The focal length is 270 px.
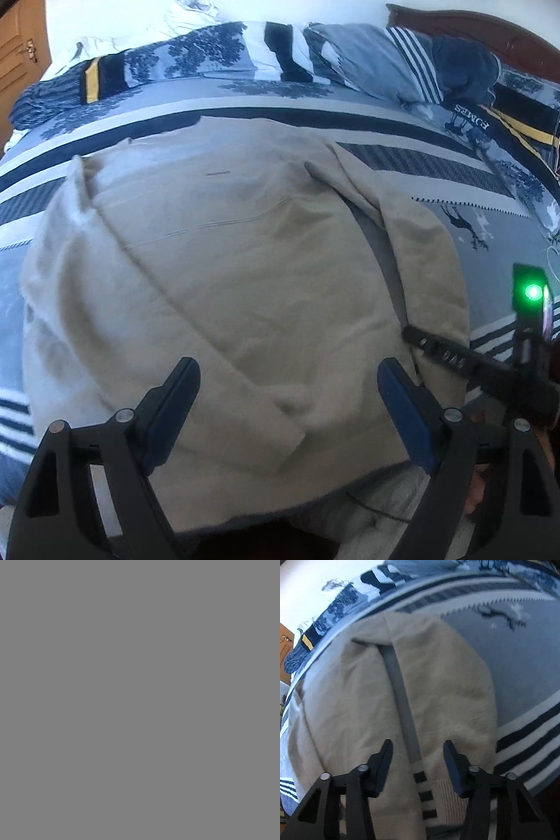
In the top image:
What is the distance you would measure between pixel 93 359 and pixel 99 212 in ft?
0.70

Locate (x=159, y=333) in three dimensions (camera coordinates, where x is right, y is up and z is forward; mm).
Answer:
(-110, -48, 221)

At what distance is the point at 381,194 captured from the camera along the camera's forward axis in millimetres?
336

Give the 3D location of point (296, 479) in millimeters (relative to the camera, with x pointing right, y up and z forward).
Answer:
(13, -174, 185)

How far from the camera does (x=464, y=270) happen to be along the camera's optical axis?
0.33 meters

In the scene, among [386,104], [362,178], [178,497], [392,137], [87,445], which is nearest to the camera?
[87,445]

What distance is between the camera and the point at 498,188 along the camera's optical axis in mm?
503

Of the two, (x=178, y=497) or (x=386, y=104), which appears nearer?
(x=178, y=497)

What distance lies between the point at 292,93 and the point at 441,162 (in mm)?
421

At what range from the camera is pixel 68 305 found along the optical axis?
0.21 metres

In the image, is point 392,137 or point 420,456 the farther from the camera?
point 392,137

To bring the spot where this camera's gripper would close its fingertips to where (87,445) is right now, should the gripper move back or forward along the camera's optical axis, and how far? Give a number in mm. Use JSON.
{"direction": "back", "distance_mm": 75}

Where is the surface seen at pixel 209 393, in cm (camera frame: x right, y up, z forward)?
(-6.1, -9.6, 20.6)

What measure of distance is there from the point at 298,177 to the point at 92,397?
34.8cm

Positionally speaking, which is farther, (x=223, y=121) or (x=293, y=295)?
(x=223, y=121)

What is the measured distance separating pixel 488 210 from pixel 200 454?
2.148 ft

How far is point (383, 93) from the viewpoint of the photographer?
0.62m

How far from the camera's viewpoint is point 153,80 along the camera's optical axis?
23.41 inches

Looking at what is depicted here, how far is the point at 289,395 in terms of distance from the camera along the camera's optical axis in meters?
0.22

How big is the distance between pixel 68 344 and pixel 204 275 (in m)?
0.16

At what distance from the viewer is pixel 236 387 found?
0.21 metres

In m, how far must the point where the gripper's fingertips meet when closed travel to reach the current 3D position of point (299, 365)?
0.12

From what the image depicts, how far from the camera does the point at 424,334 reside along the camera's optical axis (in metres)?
0.22

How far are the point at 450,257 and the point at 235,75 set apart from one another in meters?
0.78

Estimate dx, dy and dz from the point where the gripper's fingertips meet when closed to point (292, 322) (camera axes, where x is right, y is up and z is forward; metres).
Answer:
(0.009, -0.003, 0.128)

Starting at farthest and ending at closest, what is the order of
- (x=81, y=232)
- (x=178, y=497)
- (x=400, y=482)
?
(x=81, y=232) → (x=400, y=482) → (x=178, y=497)

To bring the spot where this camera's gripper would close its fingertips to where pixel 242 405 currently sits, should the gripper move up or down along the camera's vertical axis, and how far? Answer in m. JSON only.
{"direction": "down", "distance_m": 0.066}
